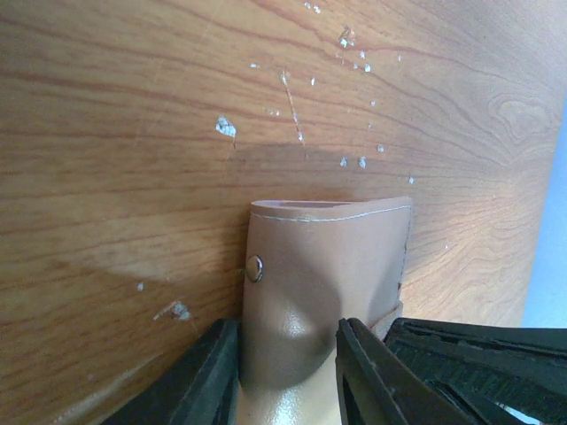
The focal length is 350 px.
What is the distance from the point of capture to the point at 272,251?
83 millimetres

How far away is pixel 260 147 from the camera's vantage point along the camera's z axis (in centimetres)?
9.5

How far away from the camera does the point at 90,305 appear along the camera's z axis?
70 millimetres

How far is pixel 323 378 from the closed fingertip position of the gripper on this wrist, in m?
0.017

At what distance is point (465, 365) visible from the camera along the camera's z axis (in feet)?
0.315

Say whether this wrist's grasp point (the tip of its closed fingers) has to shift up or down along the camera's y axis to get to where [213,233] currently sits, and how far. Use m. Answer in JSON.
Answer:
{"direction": "up", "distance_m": 0.030}

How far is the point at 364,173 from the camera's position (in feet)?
0.442

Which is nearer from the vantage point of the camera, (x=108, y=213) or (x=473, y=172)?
(x=108, y=213)

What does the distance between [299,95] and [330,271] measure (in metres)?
0.052

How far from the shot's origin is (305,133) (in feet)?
0.351

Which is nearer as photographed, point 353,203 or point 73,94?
point 73,94

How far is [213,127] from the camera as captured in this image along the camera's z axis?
0.274ft

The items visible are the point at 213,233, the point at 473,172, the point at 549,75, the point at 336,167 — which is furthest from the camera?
the point at 549,75

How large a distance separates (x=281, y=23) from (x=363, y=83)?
43 mm

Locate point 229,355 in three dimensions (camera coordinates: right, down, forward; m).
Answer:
(-0.012, 0.035, 0.085)

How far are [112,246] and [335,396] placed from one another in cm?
7.8

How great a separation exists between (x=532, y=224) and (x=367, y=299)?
433mm

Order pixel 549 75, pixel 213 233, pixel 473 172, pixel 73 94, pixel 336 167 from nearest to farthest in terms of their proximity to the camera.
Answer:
pixel 73 94 → pixel 213 233 → pixel 336 167 → pixel 473 172 → pixel 549 75

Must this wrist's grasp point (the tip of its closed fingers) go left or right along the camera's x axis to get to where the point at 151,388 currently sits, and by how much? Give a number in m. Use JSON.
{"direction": "left", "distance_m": 0.023}

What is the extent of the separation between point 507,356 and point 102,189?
0.110m

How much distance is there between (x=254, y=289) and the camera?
0.086m

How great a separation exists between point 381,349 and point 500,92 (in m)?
0.242

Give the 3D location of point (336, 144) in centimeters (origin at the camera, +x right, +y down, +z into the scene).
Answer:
(1.9, -2.4, 11.9)

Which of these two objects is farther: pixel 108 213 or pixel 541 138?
pixel 541 138

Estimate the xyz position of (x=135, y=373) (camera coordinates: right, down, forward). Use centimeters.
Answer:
(-3.4, 3.7, 8.0)

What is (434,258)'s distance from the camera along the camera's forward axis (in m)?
0.205

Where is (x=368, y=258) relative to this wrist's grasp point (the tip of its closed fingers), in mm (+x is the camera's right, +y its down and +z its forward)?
(26, -21, 12)
